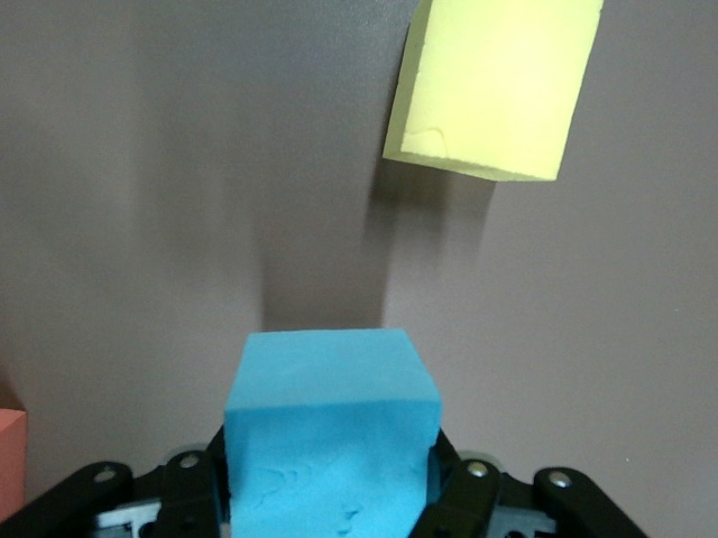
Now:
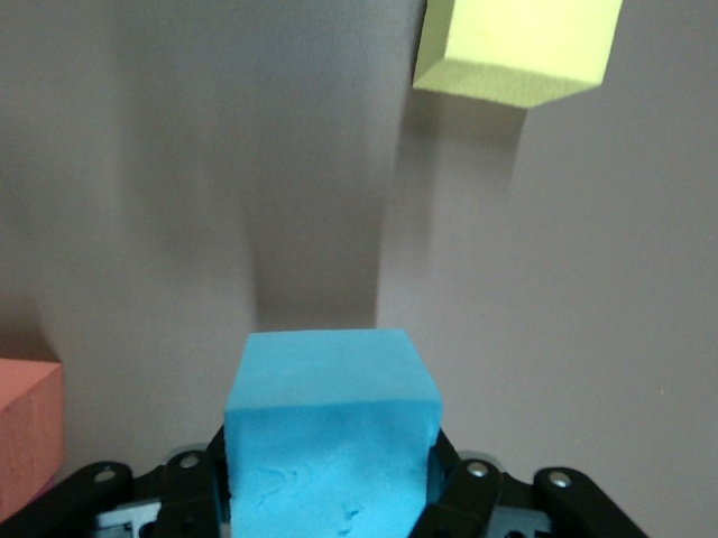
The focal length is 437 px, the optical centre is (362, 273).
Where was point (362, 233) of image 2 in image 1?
[329, 296]
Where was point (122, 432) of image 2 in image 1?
hidden
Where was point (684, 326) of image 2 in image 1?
[650, 396]
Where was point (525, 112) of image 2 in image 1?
[494, 183]
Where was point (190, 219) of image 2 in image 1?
[159, 276]
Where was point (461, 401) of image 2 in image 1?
hidden
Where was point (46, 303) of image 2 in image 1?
[15, 351]
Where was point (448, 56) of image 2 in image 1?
[403, 150]
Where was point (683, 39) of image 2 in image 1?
[651, 121]
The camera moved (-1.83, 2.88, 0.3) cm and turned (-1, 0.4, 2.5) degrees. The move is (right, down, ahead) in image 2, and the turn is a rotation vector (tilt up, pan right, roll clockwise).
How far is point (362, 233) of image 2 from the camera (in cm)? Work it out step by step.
Match in image 1: (329, 296)
Lens distortion: small
With the camera's turn undone = (329, 296) rotated by (1, -0.4, -2.5) degrees = (327, 290)
Parallax in y = 290 - 233 = 57 px
Pixels from centre = 290 - 273 = 17 px
Depth = (focal length * move down - pixels from centre * move ahead) / parallax = (437 * 2.88 - 17 * 0.3) / 57 = (1258.56 - 5.1) / 57 = 1253.46 / 57 = 22.0 cm
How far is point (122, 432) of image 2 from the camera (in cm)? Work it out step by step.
Match in image 1: hidden, so can't triangulate
Depth ~ 23.6 cm
